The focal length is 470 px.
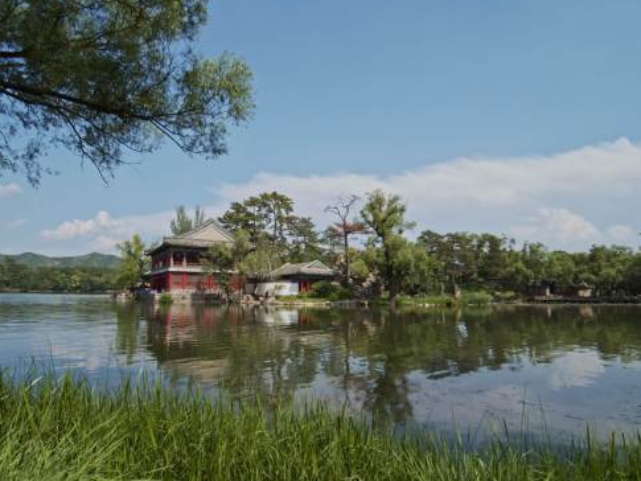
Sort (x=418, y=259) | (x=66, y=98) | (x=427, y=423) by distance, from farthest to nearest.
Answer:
(x=418, y=259)
(x=427, y=423)
(x=66, y=98)

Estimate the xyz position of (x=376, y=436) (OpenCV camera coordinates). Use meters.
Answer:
(0.44, 1.60, 3.87)

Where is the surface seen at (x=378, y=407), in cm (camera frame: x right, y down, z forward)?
(80, 234, 665)

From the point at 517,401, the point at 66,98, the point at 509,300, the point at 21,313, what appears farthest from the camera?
the point at 509,300

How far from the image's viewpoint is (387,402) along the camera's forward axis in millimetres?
7068

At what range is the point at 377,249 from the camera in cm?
3298

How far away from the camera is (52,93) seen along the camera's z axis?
4620mm

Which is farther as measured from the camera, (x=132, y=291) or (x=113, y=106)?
(x=132, y=291)

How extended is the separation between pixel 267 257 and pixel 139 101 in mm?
30624

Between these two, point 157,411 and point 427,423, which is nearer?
point 157,411

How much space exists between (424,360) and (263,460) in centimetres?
822

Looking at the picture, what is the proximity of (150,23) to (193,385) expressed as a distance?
5247mm

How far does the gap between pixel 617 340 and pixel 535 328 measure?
12.7 ft

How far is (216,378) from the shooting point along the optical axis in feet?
26.6

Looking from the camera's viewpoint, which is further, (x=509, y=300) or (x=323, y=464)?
(x=509, y=300)

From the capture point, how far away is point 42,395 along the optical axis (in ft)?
12.7

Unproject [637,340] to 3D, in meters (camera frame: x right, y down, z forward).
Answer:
(9.66, 3.06, 15.18)

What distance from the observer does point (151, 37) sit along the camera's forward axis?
16.3 feet

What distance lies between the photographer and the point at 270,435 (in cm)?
379

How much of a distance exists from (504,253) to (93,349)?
39289 mm

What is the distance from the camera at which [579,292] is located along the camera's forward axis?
1918 inches

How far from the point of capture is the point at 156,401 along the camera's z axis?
3.95 m

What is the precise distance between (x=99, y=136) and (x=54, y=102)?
618mm
